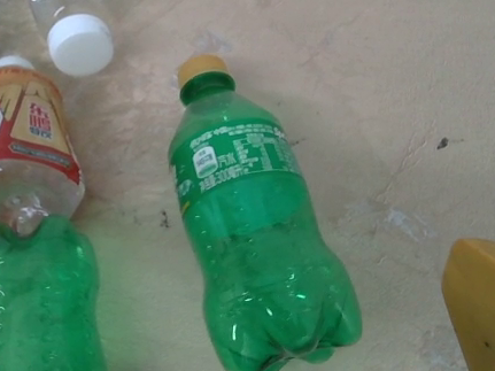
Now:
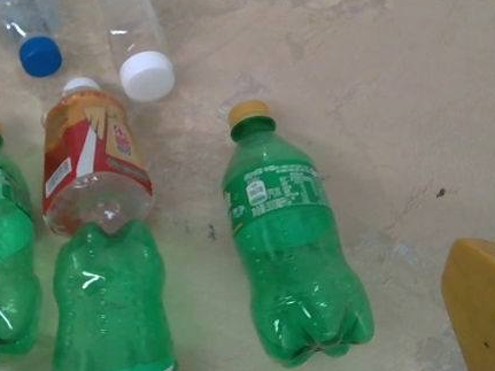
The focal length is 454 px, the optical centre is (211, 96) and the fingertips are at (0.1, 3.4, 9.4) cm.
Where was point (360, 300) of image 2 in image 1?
[342, 289]
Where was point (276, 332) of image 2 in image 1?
[234, 339]
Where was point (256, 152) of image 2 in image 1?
[207, 114]
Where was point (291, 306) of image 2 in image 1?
[250, 303]
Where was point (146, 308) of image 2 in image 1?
[63, 323]
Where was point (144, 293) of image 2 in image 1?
[61, 304]
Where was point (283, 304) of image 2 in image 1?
[240, 303]
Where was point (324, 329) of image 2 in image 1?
[299, 330]
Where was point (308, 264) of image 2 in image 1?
[272, 248]
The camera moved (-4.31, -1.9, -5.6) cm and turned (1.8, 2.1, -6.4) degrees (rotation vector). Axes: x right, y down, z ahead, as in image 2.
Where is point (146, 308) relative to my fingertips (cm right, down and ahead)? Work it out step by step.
Same point in image 1: (63, 323)
Lens distortion: small
With the camera's turn undone = (63, 323) rotated by (-1.8, -2.1, 6.4) degrees = (16, 325)
Parallax in x = 16 − 146 = -130 px
Pixels from centre = 16 − 211 = -195 px
Depth = (focal length × move right − pixels from centre × move ahead) ÷ parallax = (454 × (-4.31) − (-195) × (-5.6)) ÷ (-130) = (-1956.74 − 1092) ÷ (-130) = -3048.74 ÷ (-130) = 23.5 cm
Right of the camera = (x − centre x) × depth ÷ focal length = (146 − 211) × 23.5 ÷ 454 = -3.4 cm
Down from the camera = (y − centre y) × depth ÷ focal length = (308 − 96) × 23.5 ÷ 454 = 11.0 cm
From the fingertips = (right, down, depth) − fingertips = (-3.4, 11.0, 23.5) − (0.1, 3.4, 9.4) = (-3.5, 7.6, 14.1) cm
Is that point where the fingertips would close? no
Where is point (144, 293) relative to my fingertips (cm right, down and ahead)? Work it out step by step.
Same point in image 1: (61, 304)
Lens distortion: small
With the camera's turn undone = (61, 304) rotated by (-1.8, -2.1, 6.4) degrees = (16, 305)
Parallax in x = 16 − 144 = -128 px
Pixels from centre = 16 − 211 = -195 px
Depth = (focal length × move right − pixels from centre × move ahead) ÷ parallax = (454 × (-4.31) − (-195) × (-5.6)) ÷ (-128) = (-1956.74 − 1092) ÷ (-128) = -3048.74 ÷ (-128) = 23.8 cm
Right of the camera = (x − centre x) × depth ÷ focal length = (144 − 211) × 23.8 ÷ 454 = -3.5 cm
Down from the camera = (y − centre y) × depth ÷ focal length = (293 − 96) × 23.8 ÷ 454 = 10.3 cm
From the fingertips = (right, down, depth) − fingertips = (-3.5, 10.3, 23.8) − (0.1, 3.4, 9.4) = (-3.6, 6.9, 14.4) cm
Is that point where the fingertips would close? no
